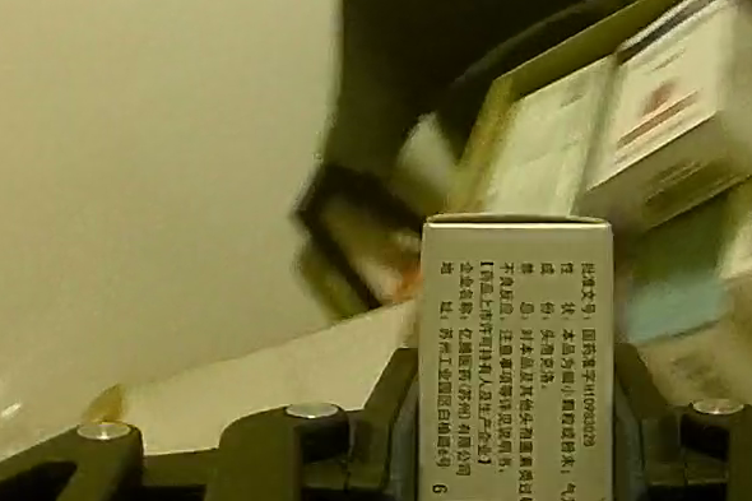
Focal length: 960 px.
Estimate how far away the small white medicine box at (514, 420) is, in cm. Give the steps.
Actual size ≈ 2.3 cm
Edge pixels: (419, 420), (613, 420)
Apparent size = 613 - 419 = 194 px
Depth = focal length * actual size / apparent size = 960 * 2.3 / 194 = 11.4 cm
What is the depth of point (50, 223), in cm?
96.7
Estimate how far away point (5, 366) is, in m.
0.873
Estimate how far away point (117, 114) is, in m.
1.078
